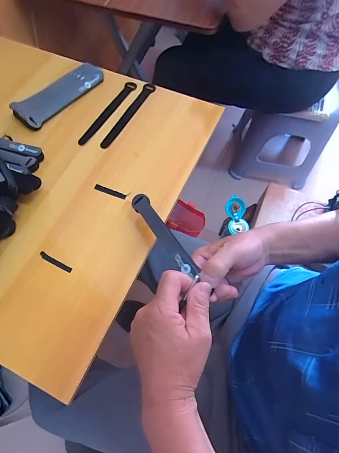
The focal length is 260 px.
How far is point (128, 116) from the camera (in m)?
0.530
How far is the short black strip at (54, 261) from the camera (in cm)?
41.1
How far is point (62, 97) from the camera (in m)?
0.531
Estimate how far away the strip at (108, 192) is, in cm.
46.1
